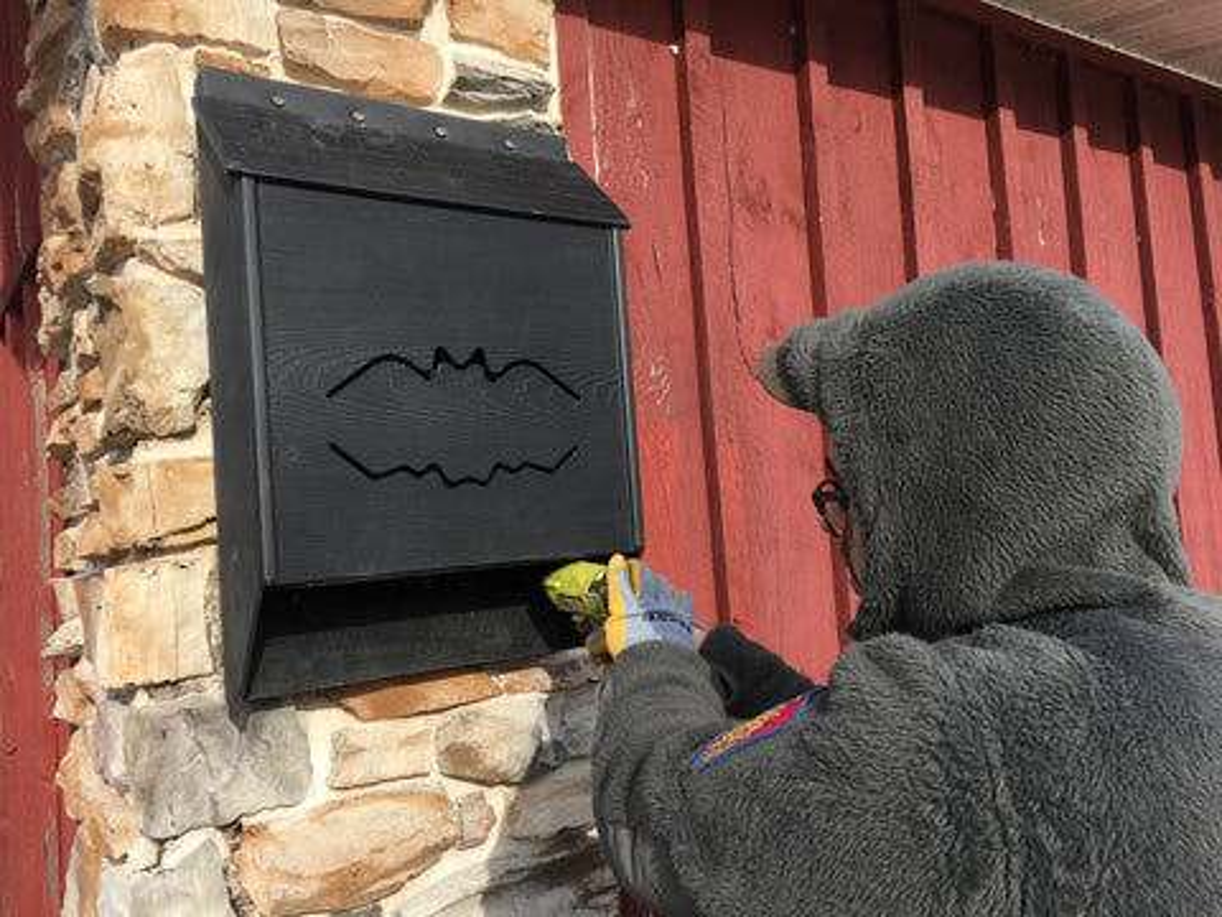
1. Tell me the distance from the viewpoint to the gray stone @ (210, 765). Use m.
Roughly 1.383 metres.
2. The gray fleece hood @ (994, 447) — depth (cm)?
Roughly 114.5 centimetres.
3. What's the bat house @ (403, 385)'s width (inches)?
Roughly 16.5 inches.
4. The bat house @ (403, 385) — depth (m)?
Roughly 1.383 metres.
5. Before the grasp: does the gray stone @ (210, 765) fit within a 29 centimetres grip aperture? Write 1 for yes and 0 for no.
1
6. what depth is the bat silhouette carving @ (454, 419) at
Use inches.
Roughly 55.6 inches.
